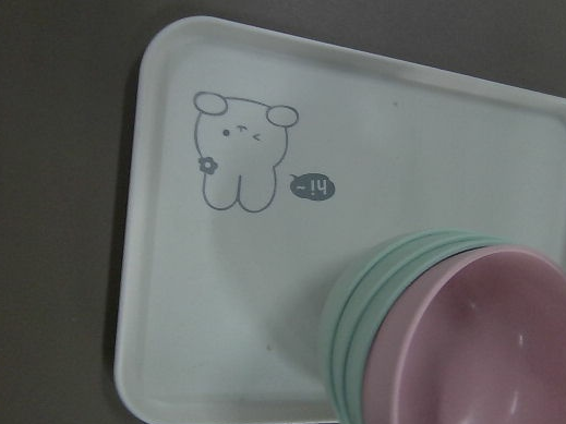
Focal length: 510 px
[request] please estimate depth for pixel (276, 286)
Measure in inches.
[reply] 11.8 in
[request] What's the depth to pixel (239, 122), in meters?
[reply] 0.284 m
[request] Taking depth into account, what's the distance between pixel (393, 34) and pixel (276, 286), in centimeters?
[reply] 16.8 cm
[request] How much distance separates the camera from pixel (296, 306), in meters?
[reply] 0.305 m
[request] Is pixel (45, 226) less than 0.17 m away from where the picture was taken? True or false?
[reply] false
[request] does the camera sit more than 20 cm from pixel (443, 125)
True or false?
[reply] true
